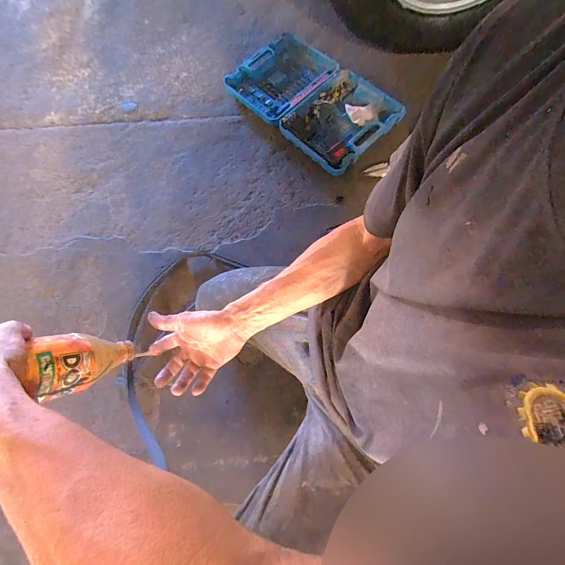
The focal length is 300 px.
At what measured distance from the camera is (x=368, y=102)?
84.1cm

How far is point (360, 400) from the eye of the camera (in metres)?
0.374

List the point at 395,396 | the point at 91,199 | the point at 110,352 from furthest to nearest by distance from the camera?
the point at 91,199 > the point at 110,352 > the point at 395,396

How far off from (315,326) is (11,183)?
100.3 cm

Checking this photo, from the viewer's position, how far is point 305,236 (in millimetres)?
779

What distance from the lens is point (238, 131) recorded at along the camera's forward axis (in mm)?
876

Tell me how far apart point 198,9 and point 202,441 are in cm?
130.8

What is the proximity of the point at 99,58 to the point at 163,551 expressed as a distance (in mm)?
1312

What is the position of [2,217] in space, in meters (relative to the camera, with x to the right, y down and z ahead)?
(-0.791, -0.184, 0.843)

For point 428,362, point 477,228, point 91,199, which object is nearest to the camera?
point 477,228

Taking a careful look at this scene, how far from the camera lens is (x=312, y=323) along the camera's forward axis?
0.472 metres

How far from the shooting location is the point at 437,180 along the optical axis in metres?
0.237

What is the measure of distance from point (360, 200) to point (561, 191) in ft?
2.108

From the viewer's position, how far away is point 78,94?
944 millimetres

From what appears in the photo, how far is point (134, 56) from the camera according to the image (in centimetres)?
95.7

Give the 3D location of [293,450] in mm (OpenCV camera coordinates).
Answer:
(16, 258, 466)

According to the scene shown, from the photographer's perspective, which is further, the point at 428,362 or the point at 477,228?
the point at 428,362

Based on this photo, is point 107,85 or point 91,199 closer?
point 91,199

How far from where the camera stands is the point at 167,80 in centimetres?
94.5

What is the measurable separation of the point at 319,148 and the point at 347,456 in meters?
0.706

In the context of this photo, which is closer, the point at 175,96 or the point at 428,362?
the point at 428,362

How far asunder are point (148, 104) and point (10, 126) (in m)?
0.437

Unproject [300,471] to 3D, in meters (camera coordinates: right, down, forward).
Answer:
(0.025, 0.269, 0.433)
